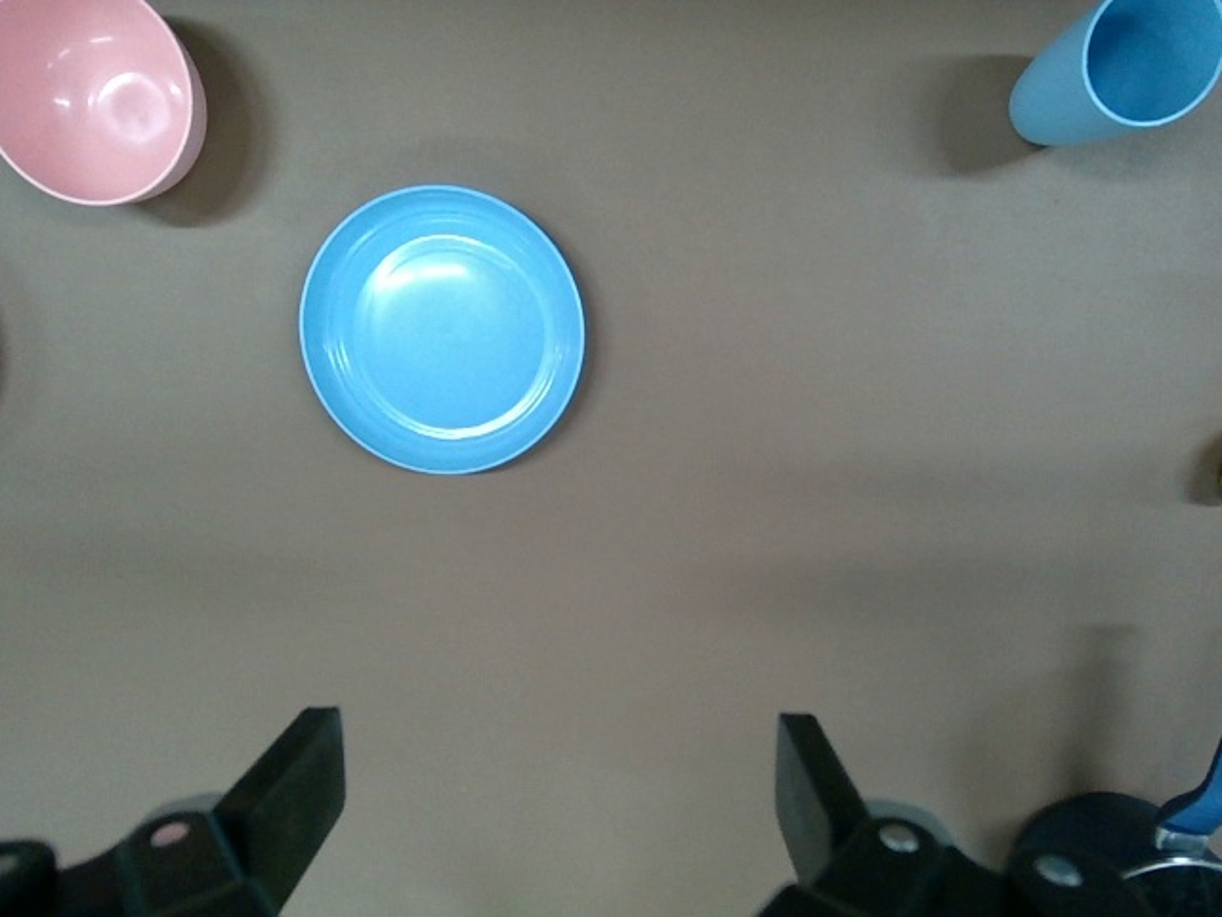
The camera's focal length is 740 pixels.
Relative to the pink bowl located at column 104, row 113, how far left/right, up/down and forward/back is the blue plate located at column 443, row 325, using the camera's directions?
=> 8.9 inches to the right, 5.5 inches down, 1.2 inches forward
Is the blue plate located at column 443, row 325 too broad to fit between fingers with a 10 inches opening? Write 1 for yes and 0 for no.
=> 0
